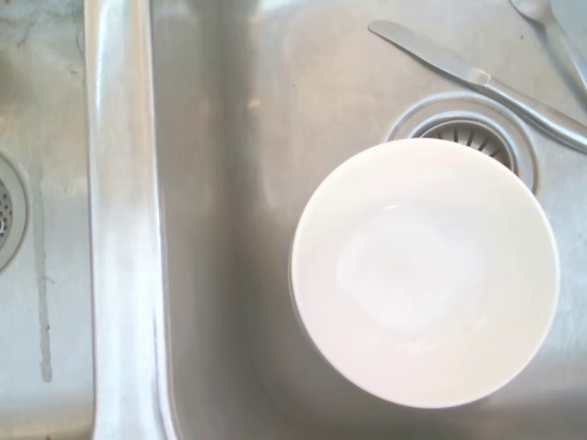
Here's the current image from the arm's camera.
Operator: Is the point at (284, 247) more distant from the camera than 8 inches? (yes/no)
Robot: yes
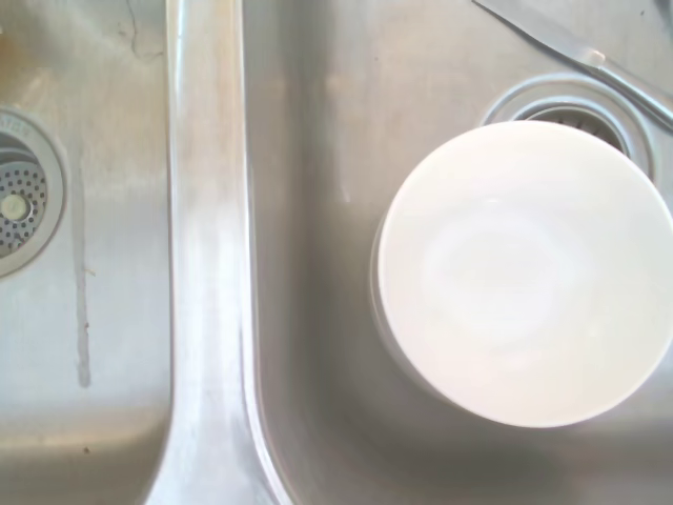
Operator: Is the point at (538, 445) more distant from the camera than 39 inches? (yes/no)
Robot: no
